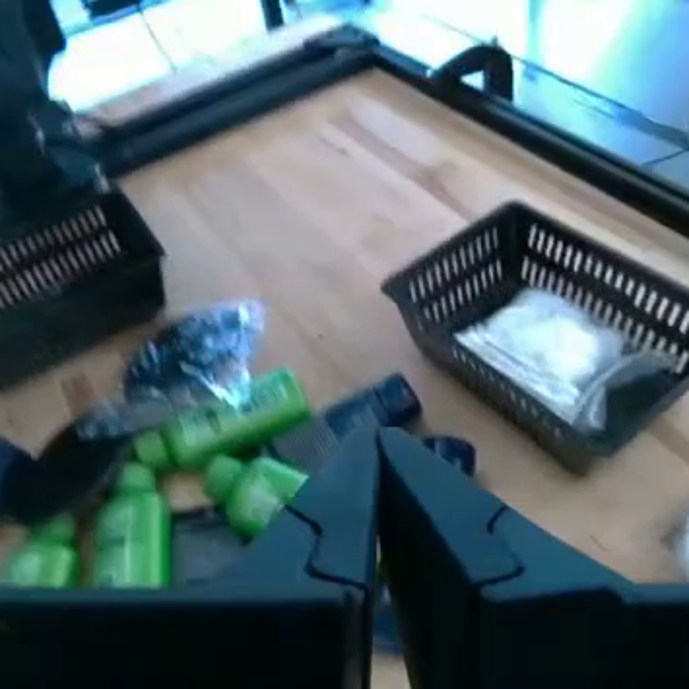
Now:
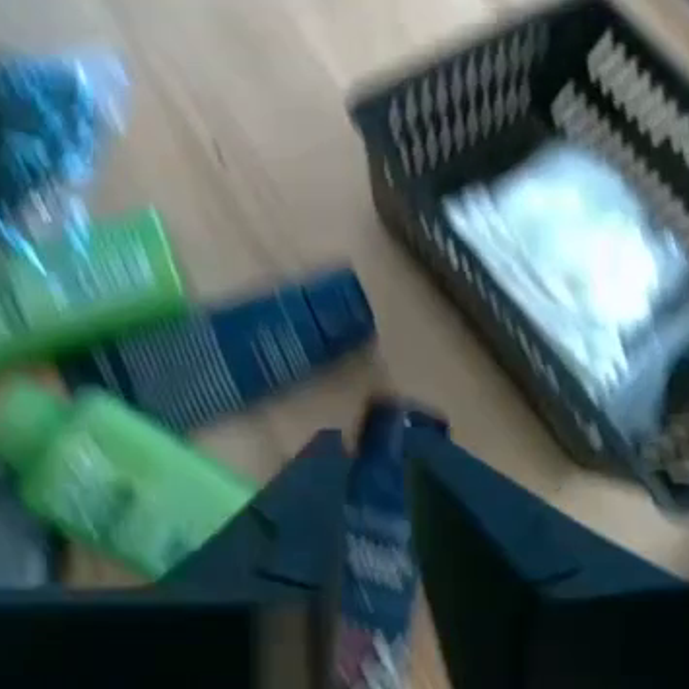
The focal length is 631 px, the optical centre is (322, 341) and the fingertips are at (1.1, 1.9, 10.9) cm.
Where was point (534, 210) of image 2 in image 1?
[508, 324]
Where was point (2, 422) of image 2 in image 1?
[211, 478]
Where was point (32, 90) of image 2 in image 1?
[215, 321]
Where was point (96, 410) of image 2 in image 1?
[261, 465]
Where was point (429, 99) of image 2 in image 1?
[433, 278]
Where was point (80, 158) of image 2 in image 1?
[243, 347]
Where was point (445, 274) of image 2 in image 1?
[459, 369]
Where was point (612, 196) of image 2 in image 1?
[557, 308]
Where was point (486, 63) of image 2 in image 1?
[462, 253]
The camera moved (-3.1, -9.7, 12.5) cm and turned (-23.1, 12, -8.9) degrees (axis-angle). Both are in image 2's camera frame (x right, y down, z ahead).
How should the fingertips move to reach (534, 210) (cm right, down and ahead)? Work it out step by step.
Same point in image 1: (508, 324)
Lens distortion: small
With the camera's turn undone = (508, 324) rotated by (23.1, -12, 8.9) degrees = (401, 80)
Disparity in x = 401 - 534 = -133 px
Pixels from centre = 401 - 322 = 79 px
Depth = (focal length × move right - pixels from centre × move ahead) / disparity = (631 × (-3.1) - 79 × 12.5) / (-133) = (-1956.1 - 987.5) / (-133) = -2943.6 / (-133) = 22.1 cm
Right of the camera = (x - centre x) × depth / focal length = (534 - 322) × 22.1 / 631 = 7.4 cm
Down from the camera = (y - centre y) × depth / focal length = (210 - 341) × 22.1 / 631 = -4.6 cm
From the fingertips = (right, down, depth) - fingertips = (7.4, -4.6, 22.1) - (1.1, 1.9, 10.9) = (6.3, -6.5, 11.2) cm
Between the fingers? no
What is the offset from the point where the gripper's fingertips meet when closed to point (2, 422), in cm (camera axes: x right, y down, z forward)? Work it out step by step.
Same point in image 1: (211, 478)
Lens distortion: small
With the camera's turn undone = (211, 478) rotated by (23.1, -12, 8.9) degrees = (65, 189)
Disparity in y = 189 - 422 = -233 px
Pixels from centre = 189 - 341 = -152 px
Depth = (focal length × move down - pixels from centre × move ahead) / disparity = (631 × (-9.7) - (-152) × 12.5) / (-233) = (-6120.7 - (-1900)) / (-233) = -4220.7 / (-233) = 18.1 cm
Right of the camera = (x - centre x) × depth / focal length = (2 - 322) × 18.1 / 631 = -9.2 cm
Down from the camera = (y - centre y) × depth / focal length = (422 - 341) × 18.1 / 631 = 2.3 cm
From the fingertips = (right, down, depth) - fingertips = (-9.2, 2.3, 18.1) - (1.1, 1.9, 10.9) = (-10.3, 0.4, 7.2) cm
Between the fingers? no
